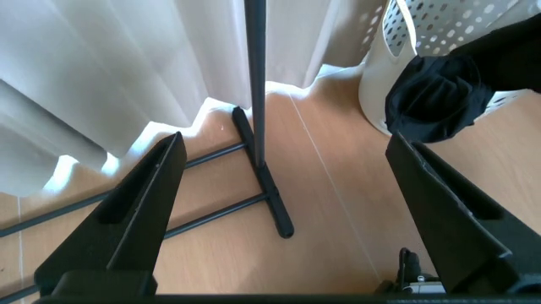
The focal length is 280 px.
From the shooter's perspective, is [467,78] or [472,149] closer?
[467,78]

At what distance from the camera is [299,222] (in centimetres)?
74.8

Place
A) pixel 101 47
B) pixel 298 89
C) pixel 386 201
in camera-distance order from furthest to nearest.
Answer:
pixel 298 89 > pixel 386 201 > pixel 101 47

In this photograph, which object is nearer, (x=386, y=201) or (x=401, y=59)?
(x=401, y=59)

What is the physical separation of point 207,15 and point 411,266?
24.03 inches

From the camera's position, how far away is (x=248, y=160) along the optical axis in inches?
31.82

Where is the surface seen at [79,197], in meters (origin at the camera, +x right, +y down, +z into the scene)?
(-0.525, 0.130, 0.767)

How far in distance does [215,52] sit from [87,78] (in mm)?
267

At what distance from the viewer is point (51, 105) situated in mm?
518

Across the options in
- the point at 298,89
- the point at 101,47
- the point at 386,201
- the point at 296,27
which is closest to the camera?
the point at 101,47

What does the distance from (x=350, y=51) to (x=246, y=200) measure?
0.545 meters

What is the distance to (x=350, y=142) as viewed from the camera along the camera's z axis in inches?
33.18

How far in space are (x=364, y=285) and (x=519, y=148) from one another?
0.654 metres

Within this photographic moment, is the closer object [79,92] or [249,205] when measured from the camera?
[79,92]

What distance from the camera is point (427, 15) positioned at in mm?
796

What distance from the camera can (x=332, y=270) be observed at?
0.703 meters

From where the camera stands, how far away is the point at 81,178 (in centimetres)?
78.6

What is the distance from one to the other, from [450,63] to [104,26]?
63.1cm

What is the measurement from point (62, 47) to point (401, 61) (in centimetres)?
63.4

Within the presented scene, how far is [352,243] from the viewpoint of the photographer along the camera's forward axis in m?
0.730

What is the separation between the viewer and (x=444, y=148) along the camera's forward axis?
0.841 meters

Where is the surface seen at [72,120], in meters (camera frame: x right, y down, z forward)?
(-0.405, -0.063, 0.572)

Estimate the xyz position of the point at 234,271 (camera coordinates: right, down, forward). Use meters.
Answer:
(-0.083, 0.305, 0.698)
